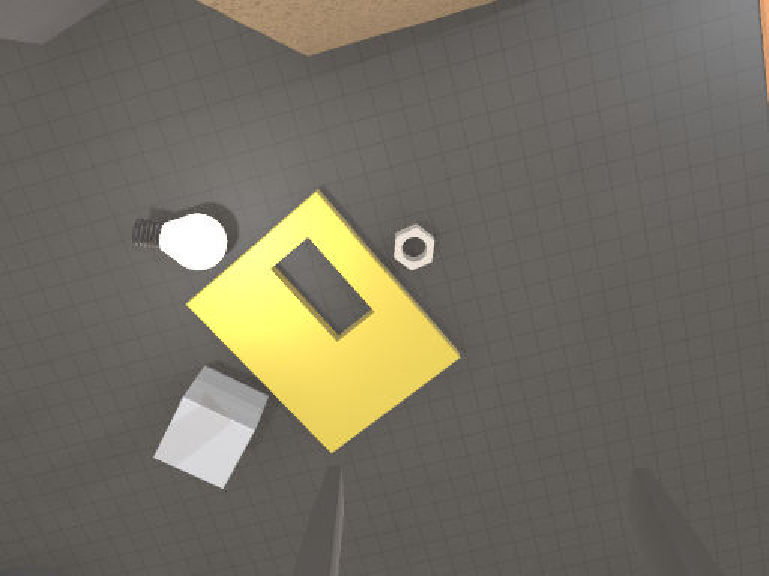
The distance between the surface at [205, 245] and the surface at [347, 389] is 10.8 cm.
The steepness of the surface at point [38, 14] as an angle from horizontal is 90 deg.
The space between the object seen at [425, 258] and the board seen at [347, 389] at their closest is 0.8 cm.
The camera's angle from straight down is 17 deg.
